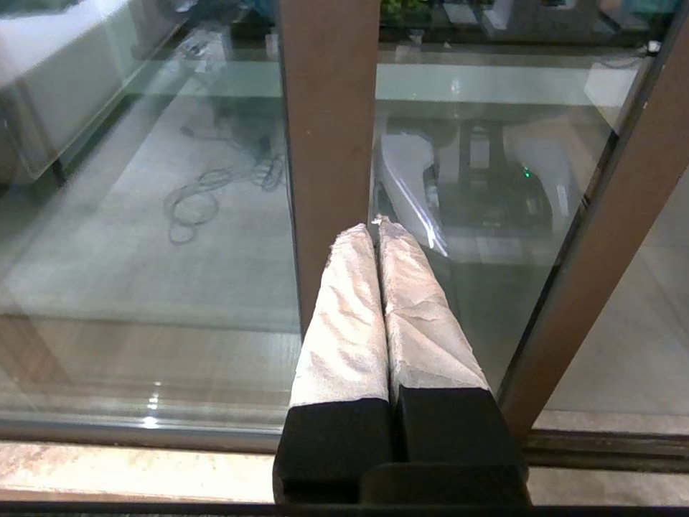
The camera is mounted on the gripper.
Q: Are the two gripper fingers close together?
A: Yes, they are side by side.
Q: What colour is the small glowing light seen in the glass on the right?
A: Green
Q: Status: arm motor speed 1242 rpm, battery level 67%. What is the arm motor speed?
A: The arm motor speed is 1242 rpm.
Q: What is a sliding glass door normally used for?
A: Closing off a doorway while letting light in
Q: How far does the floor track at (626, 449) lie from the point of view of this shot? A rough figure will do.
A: Approximately 1085mm.
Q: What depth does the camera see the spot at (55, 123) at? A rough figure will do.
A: 460mm.
